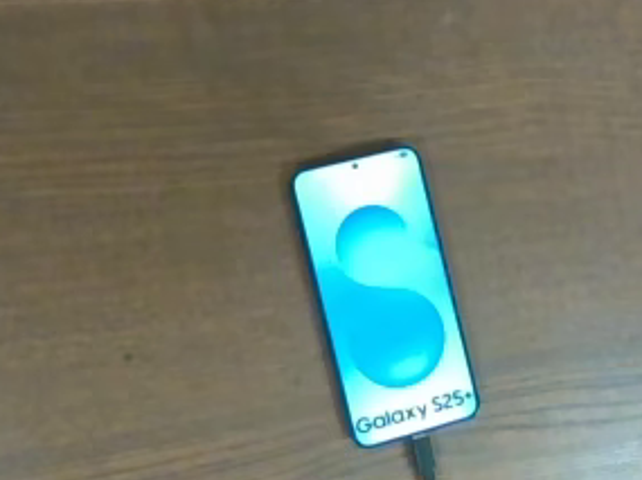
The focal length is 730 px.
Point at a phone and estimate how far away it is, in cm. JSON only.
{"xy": [361, 197], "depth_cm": 40.6}
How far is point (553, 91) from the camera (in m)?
0.437
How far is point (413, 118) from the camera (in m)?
0.422
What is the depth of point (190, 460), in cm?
39.6
